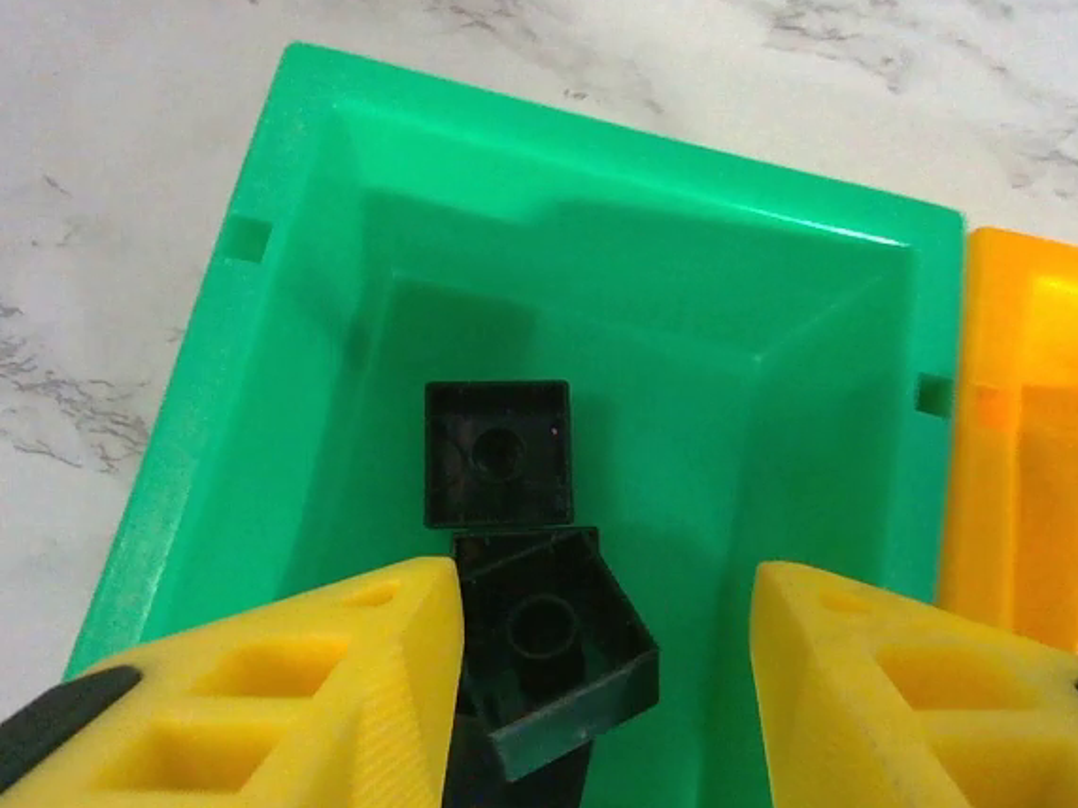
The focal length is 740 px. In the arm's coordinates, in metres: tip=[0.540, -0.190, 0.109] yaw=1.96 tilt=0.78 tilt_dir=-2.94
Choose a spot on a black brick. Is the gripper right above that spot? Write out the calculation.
Black brick: pixel (552, 644)
Spot straight below the gripper: (558, 581)
Error right in the image ≈ -0.001 m
Error up in the image ≈ -0.011 m
Image right, in the arm's axes = (cos(yaw), sin(yaw)) = (cos(1.96), sin(1.96)) = (-0.379, 0.925)
Image up, in the arm's axes = (-sin(yaw), cos(yaw)) = (-0.925, -0.379)
Move = error right * image right + error up * image up = -0.001 * (-0.379, 0.925) + (-0.011) * (-0.925, -0.379) = (0.011, 0.003) m
Goal = tip + move = (0.540, -0.190) + (0.011, 0.003) = (0.551, -0.187) m
Distance to move = sqrt(0.011^2 + 0.003^2) = 0.011 m
Lined up (within 0.02 m)? 0.011 < 0.02, so yes
